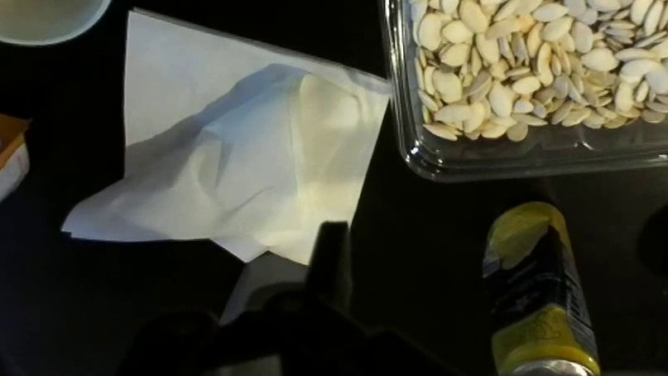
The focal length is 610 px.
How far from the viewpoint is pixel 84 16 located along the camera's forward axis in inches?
12.76

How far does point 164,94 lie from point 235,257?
0.150 m

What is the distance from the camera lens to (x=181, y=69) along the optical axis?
0.402m

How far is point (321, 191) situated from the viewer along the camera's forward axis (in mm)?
430

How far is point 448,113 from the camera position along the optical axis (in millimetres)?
342

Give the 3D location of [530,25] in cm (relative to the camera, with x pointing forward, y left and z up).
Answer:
(32.2, -10.8, 9.0)

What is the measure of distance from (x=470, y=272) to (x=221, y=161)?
0.705 feet

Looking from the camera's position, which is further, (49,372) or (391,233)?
(49,372)

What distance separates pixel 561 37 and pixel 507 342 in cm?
17.4

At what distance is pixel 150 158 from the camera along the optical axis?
446 millimetres

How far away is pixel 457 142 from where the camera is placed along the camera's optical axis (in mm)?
354

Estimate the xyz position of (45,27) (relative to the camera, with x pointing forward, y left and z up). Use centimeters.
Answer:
(33.4, 14.9, 8.4)

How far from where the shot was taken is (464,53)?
0.323m

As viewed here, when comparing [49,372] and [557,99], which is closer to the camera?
[557,99]

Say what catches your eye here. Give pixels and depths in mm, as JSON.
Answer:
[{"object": "rumpled white napkin", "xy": [241, 150], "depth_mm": 402}, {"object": "yellow-and-black can", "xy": [539, 282], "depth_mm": 361}]

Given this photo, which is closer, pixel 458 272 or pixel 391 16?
pixel 391 16

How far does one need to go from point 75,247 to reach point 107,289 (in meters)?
0.049

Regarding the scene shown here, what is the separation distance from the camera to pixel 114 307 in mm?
555
